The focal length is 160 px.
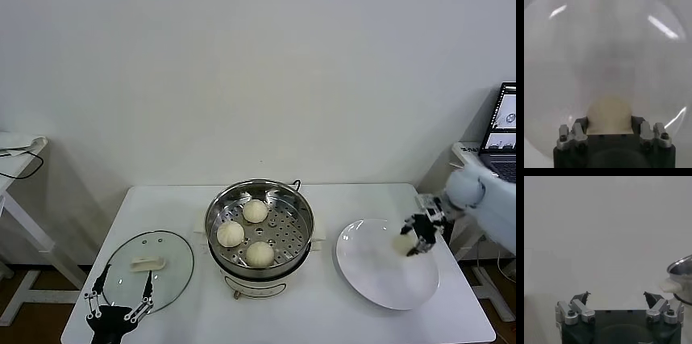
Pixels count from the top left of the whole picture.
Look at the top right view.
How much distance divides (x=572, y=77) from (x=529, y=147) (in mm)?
150

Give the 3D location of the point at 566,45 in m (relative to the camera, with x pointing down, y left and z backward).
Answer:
(-0.069, 0.075, -0.280)

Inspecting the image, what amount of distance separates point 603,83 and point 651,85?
0.092m

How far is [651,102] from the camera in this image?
0.303 metres

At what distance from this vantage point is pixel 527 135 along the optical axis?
28.2 cm

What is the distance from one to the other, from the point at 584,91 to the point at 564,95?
0.121 feet

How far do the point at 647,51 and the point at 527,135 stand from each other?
10.73 inches

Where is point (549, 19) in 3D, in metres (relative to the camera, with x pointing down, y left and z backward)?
(-0.115, 0.103, -0.276)

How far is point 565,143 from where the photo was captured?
0.138m

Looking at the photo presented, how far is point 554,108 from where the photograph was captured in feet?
0.929

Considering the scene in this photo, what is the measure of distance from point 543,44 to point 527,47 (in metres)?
0.030

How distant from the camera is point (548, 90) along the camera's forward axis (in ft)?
0.924

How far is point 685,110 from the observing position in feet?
1.024

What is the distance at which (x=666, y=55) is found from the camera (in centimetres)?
30.6

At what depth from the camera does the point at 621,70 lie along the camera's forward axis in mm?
296

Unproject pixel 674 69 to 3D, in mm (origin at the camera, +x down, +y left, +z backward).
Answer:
(-28, -130, -309)

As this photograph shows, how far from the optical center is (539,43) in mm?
277

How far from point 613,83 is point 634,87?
0.042 metres
